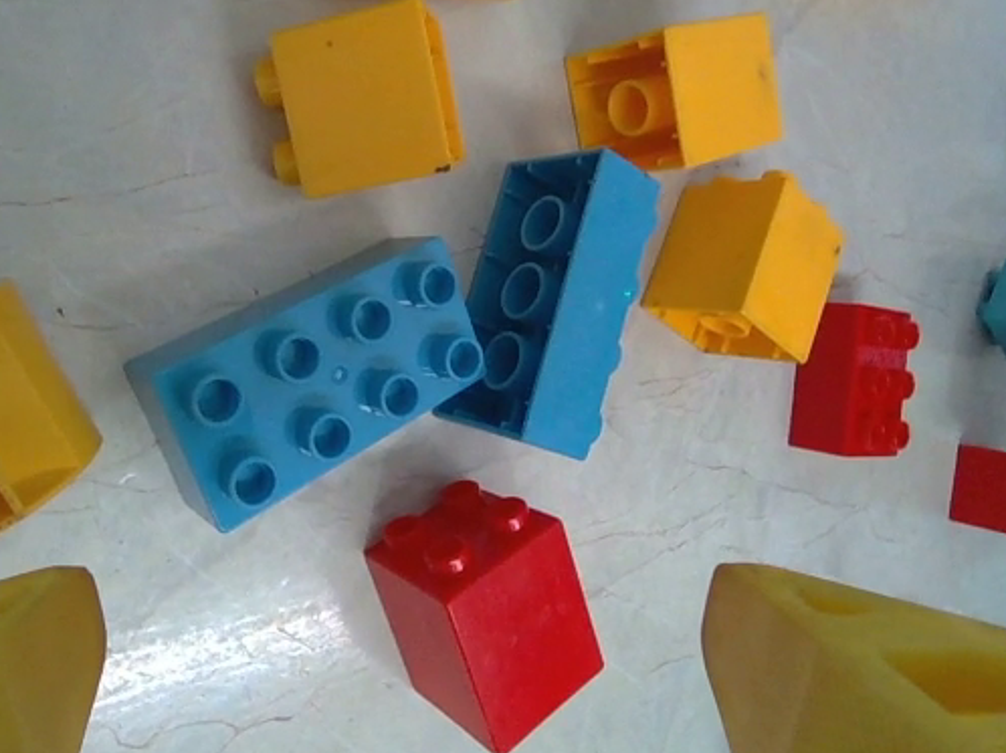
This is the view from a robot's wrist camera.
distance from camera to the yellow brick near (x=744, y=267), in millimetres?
196 millimetres

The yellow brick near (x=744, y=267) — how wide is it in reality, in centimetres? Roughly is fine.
4 centimetres

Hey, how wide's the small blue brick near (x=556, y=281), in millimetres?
36 millimetres

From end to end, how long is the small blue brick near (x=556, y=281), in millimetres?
63 millimetres

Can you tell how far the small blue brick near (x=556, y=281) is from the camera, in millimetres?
170 millimetres

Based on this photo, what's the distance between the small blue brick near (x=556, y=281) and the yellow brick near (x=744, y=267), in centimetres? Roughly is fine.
6 centimetres

